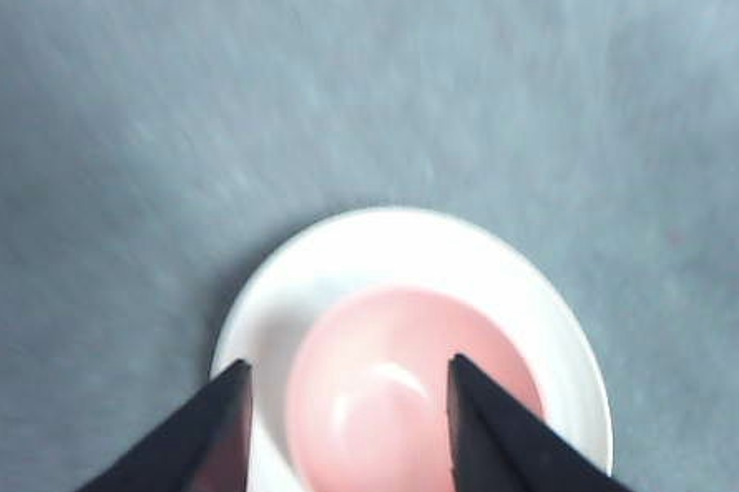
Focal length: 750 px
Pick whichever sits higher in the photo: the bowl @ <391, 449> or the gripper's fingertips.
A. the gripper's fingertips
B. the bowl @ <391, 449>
A. the gripper's fingertips
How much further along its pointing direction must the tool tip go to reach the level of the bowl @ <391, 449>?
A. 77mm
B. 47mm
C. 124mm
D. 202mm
D. 202mm
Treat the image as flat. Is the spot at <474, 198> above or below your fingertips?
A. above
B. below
A. above
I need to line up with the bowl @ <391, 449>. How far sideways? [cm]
Right by 1.8cm.
